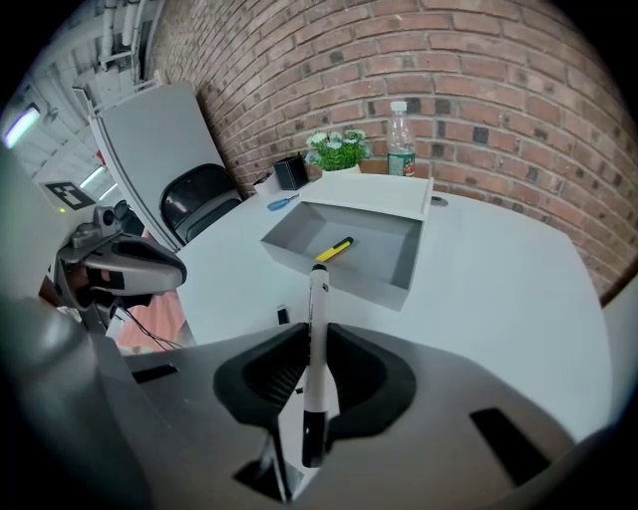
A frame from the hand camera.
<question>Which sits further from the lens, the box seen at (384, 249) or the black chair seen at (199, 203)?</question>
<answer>The black chair</answer>
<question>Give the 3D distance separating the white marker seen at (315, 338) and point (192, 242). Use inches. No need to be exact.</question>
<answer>25 inches</answer>
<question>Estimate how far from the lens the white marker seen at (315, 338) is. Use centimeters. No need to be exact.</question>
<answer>11 centimeters</answer>
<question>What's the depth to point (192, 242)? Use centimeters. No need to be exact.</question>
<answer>48 centimeters</answer>
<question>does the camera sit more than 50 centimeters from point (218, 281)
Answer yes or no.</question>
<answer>No</answer>
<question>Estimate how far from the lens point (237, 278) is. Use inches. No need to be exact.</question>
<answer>11 inches</answer>
